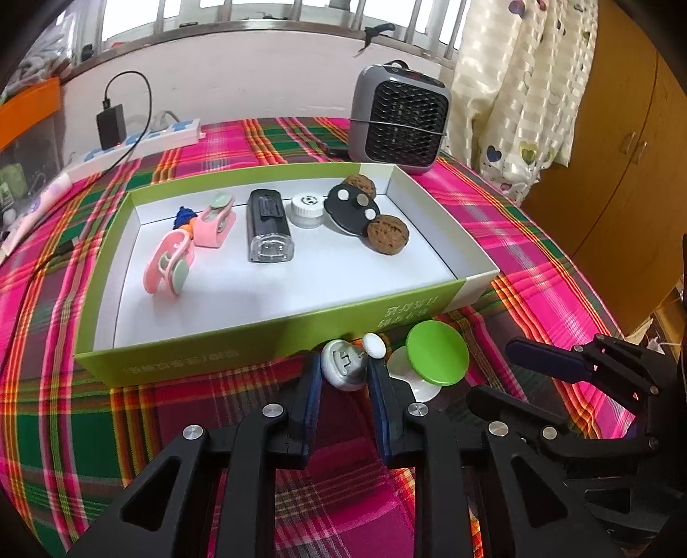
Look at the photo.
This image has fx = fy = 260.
Does the surface at <167, 325> lie beyond 3 inches of the camera?
A) Yes
B) No
Answer: A
whether the surface at <402, 238> is farther from the viewer than the surface at <375, 359>
A) Yes
B) No
Answer: A
Can you tell me which is farther away, the surface at <241, 142> or the surface at <290, 346>?
A) the surface at <241, 142>
B) the surface at <290, 346>
Answer: A
From where this photo was taken, how far away is the surface at <398, 426>? Roughly is fine.
Answer: 3 inches.
Distance between the surface at <167, 325> and the surface at <375, 359> please
A) 2 inches
B) 5 inches
C) 3 inches
Answer: B
Need depth of the surface at <434, 291> from the camera.
A) 21 inches
B) 5 inches
C) 11 inches
Answer: B
